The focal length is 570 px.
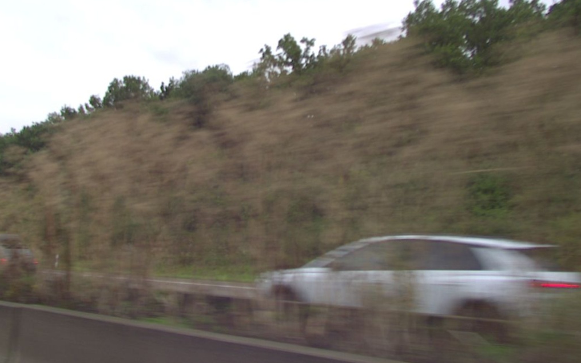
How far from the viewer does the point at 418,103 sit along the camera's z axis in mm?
3630

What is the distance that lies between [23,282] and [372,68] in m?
5.36

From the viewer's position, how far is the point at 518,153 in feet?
10.1

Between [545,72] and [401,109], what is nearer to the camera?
[545,72]

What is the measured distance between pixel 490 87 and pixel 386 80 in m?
0.57

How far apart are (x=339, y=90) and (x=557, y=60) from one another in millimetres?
1378

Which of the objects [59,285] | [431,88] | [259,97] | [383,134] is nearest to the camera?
[431,88]

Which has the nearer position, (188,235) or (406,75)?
(406,75)

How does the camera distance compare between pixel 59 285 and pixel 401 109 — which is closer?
pixel 401 109

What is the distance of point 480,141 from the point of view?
137 inches

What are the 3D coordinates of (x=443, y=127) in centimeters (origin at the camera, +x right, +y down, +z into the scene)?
(82, -28, 326)

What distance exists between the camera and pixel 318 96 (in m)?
3.96

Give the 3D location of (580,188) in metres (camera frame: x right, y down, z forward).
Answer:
(1.59, 0.05, 3.36)

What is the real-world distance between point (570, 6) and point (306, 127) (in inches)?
65.3

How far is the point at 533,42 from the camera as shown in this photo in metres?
3.53

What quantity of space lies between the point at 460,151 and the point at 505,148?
0.87ft

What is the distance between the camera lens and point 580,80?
9.03ft

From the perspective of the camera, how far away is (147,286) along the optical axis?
611 cm

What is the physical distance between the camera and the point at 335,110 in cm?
391

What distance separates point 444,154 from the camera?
335 centimetres

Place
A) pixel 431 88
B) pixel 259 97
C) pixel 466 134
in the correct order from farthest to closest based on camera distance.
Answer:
pixel 259 97, pixel 431 88, pixel 466 134

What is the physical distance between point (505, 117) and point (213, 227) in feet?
9.36

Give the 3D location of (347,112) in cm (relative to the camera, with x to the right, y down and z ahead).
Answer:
(34, -41, 362)
